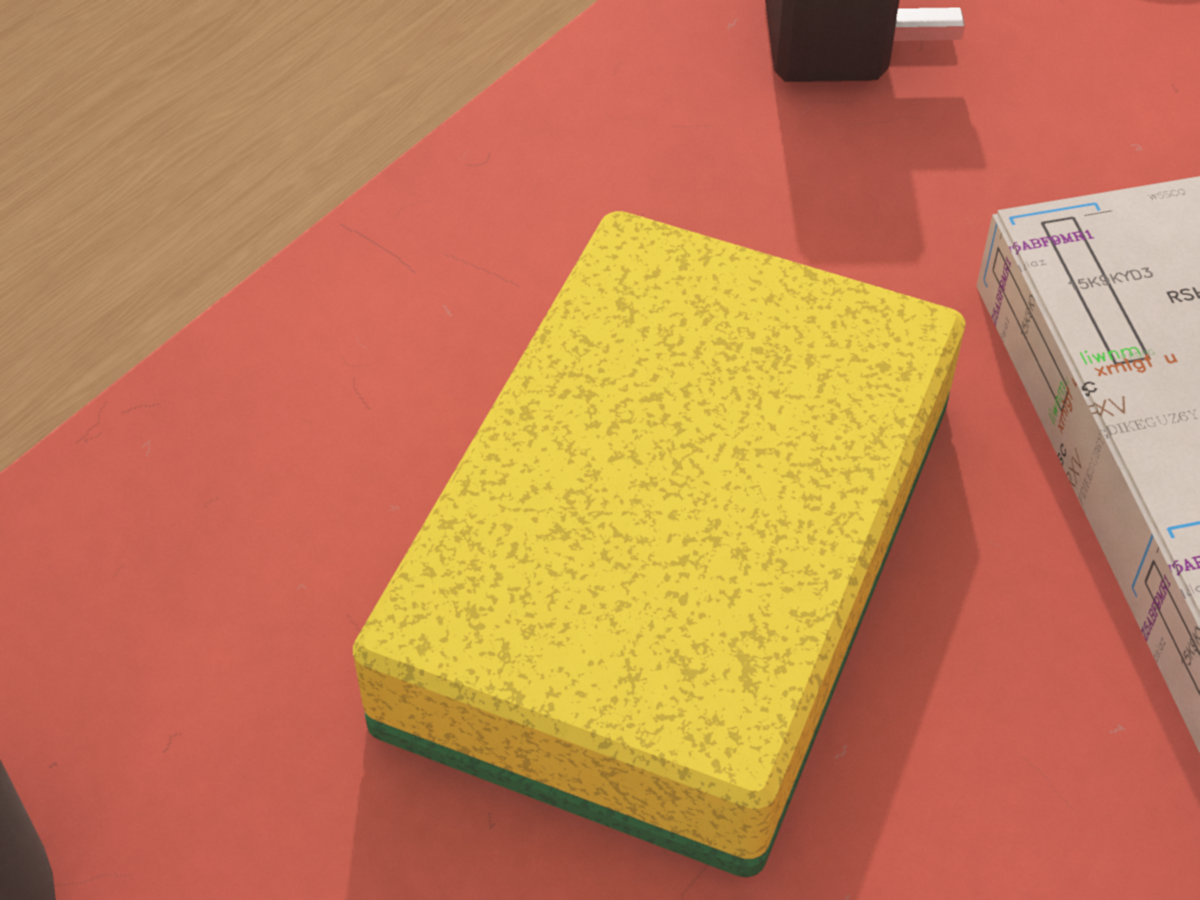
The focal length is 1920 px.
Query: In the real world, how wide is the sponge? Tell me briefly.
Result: Something like 7.6 centimetres.
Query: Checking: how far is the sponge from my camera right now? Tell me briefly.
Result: Maybe 33.2 centimetres.
